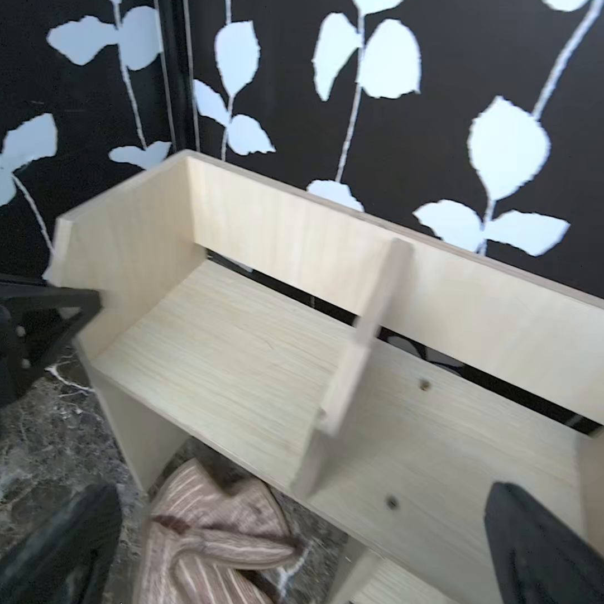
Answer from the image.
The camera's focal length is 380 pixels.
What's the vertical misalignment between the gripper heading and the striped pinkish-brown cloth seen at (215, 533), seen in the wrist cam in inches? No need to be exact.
Down by 14 inches.
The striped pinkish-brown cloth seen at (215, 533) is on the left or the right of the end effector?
Left.
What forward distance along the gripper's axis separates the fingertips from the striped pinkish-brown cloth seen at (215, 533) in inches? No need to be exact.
8 inches.
